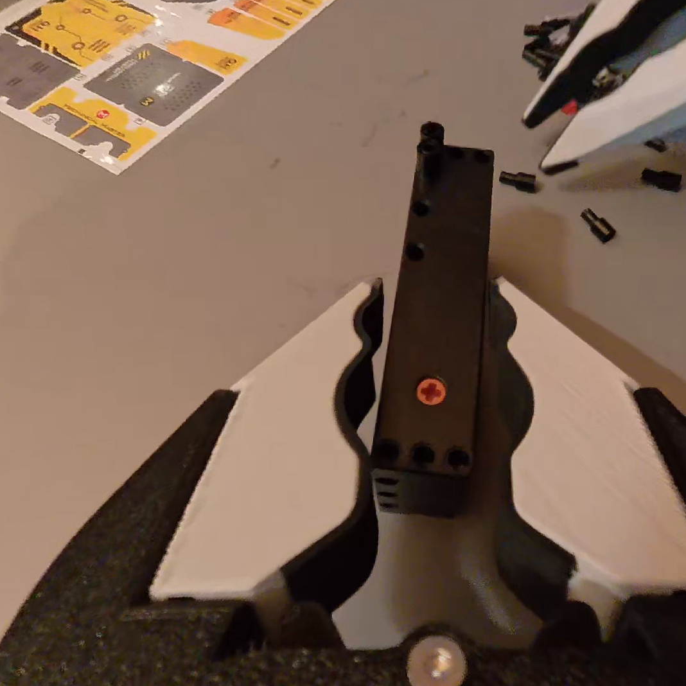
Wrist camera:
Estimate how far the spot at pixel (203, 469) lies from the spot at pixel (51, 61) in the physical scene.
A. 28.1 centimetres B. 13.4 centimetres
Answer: A
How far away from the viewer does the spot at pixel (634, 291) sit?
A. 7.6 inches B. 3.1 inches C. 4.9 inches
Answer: A
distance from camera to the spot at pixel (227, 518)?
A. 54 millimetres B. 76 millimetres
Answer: B
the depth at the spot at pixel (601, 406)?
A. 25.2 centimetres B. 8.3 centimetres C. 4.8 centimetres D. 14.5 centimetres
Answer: B
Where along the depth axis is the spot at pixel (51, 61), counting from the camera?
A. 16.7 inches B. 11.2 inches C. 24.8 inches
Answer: B
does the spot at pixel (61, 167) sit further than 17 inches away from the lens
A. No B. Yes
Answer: A
